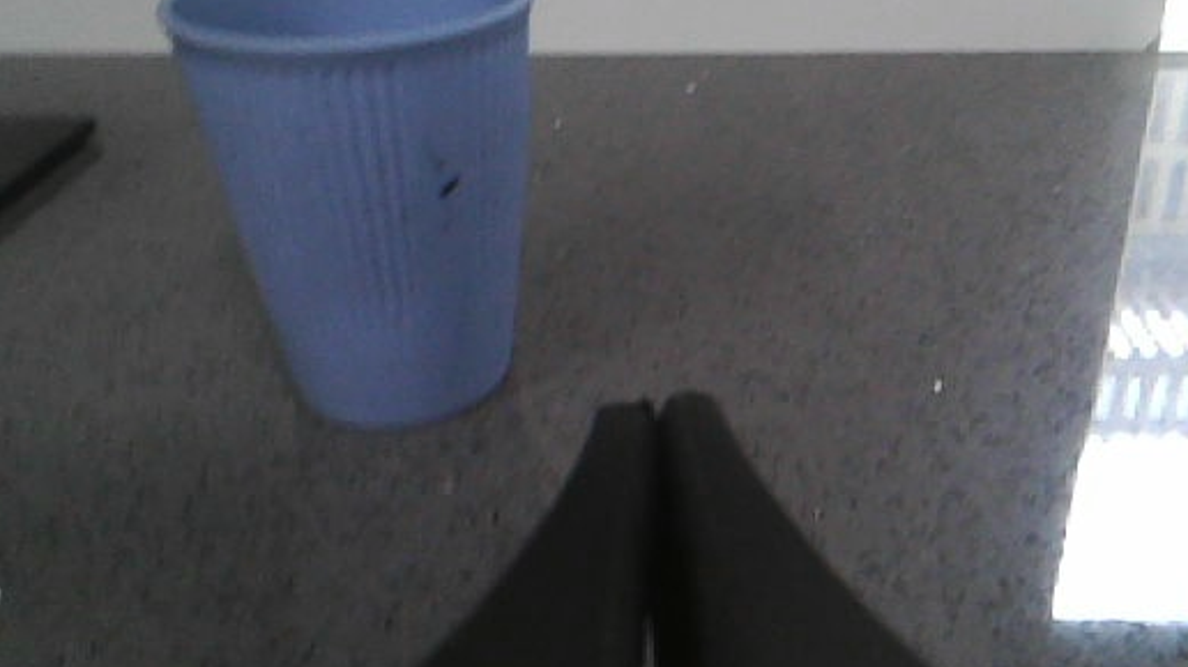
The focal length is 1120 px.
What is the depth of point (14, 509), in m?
0.256
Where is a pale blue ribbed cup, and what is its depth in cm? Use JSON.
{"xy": [355, 79], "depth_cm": 22.3}
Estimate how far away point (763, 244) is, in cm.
37.1
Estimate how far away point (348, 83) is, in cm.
22.4
